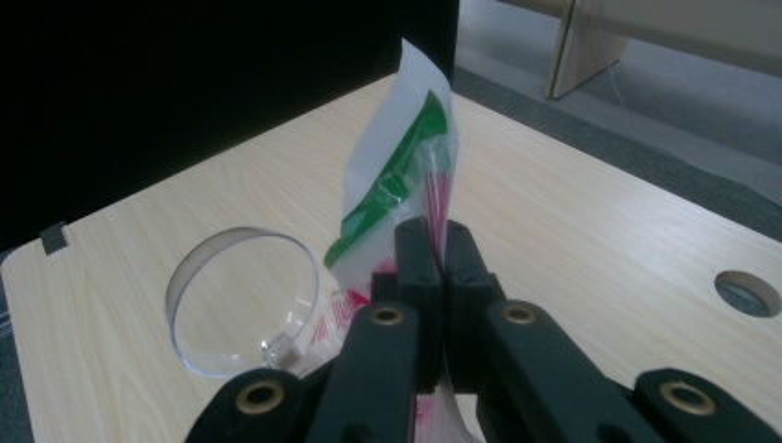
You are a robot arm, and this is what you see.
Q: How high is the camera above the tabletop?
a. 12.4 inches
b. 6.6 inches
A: a.
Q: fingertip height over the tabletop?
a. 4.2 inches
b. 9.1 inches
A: b.
